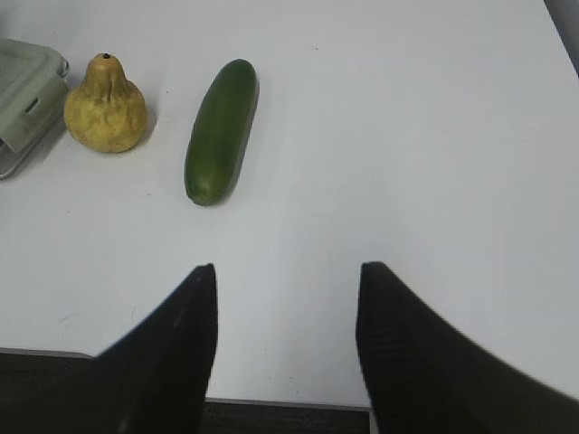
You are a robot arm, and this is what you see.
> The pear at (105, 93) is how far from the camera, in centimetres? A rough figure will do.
40 centimetres
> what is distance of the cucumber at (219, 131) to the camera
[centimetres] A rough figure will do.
41 centimetres
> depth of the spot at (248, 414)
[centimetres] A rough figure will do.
32 centimetres
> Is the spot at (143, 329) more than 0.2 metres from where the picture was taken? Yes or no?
No
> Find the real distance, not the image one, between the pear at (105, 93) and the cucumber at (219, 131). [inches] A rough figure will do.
4 inches
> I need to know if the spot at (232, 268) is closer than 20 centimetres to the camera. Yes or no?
No
